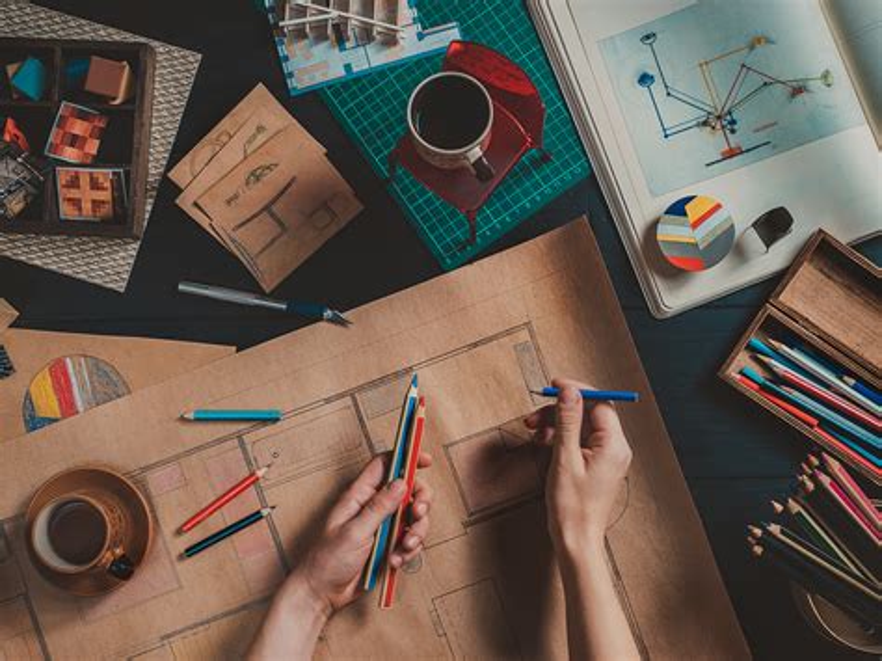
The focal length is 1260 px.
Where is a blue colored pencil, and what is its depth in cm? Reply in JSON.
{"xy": [389, 479], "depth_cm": 98.7}
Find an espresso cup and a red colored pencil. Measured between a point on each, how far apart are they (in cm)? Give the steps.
Espresso cup: at (453, 121), depth: about 97.2 cm
Red colored pencil: at (404, 503), depth: about 98.4 cm
Difference across the image: about 29.8 cm
Depth difference = 98.4 - 97.2 = 1.2 cm
Straight-line distance = sqrt(difference across the image^2 + depth difference^2) = sqrt(29.8^2 + 1.2^2) = 29.8 cm
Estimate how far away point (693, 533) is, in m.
1.011
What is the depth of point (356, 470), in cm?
102.3
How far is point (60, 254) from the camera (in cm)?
105.3
